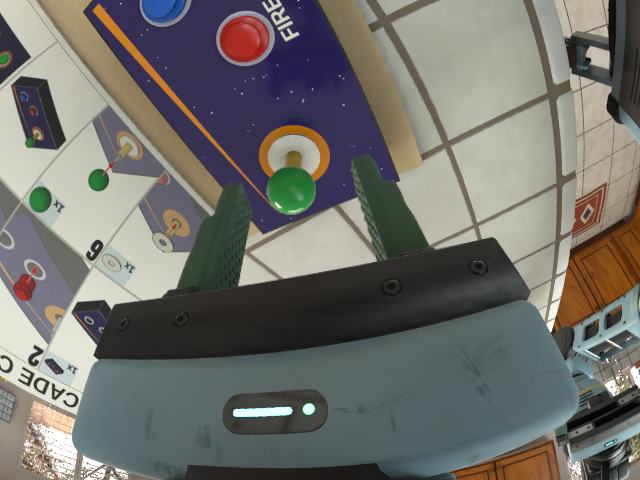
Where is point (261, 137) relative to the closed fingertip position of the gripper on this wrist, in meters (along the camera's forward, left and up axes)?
(0.075, 0.037, 0.055)

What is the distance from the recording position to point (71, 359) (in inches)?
8.10

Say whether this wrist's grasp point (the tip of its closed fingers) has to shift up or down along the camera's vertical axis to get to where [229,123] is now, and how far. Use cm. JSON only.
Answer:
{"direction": "up", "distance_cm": 6.4}

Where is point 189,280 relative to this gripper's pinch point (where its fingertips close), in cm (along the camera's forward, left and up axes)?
(-5.6, 3.4, -4.3)

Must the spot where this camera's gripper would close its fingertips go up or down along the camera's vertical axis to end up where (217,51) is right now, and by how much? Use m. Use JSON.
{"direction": "up", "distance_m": 0.106}

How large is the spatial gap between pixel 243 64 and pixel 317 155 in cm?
9.6

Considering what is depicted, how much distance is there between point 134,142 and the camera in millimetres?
255

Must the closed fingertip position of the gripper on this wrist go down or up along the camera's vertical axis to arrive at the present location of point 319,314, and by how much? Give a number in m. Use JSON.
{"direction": "down", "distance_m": 0.044}

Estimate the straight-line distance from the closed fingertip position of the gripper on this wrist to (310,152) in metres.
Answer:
0.095

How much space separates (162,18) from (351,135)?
0.174 metres

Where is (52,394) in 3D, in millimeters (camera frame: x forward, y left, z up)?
(182, 278, -160)

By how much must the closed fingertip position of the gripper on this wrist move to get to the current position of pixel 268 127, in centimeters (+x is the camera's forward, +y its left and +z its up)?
(6.9, 3.0, 6.1)

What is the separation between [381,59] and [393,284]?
0.796 feet

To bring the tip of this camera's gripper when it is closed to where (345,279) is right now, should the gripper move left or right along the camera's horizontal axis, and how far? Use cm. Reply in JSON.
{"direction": "right", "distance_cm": 1.7}

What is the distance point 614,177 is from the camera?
1.346 metres

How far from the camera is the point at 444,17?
198 mm

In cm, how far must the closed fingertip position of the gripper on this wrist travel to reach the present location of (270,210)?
13.7

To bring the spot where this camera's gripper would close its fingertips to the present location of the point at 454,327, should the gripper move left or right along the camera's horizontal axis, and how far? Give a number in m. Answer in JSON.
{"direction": "right", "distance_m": 0.036}

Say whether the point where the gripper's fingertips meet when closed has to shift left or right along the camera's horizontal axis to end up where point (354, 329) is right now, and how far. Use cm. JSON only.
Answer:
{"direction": "right", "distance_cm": 1.8}

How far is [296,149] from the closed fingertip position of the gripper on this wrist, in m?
0.094
